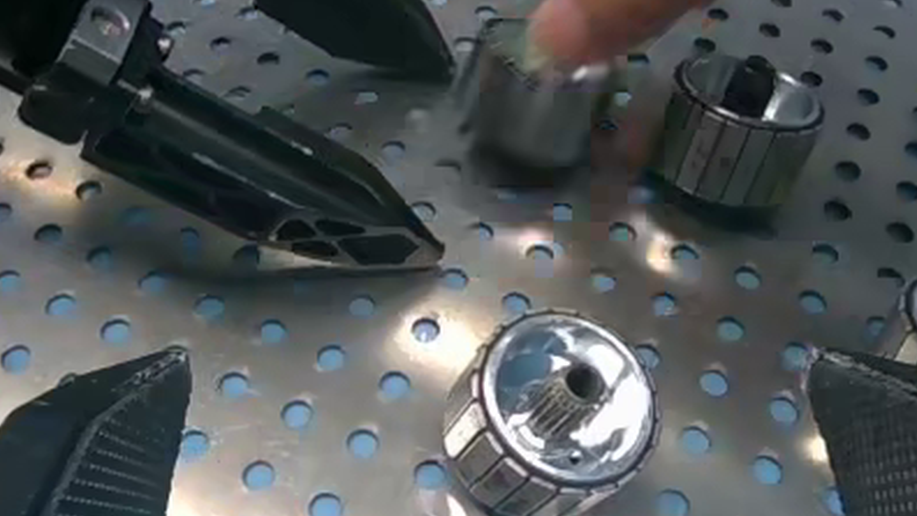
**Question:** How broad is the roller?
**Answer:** 4.0 centimeters

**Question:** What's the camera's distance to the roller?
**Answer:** 16.1 centimeters

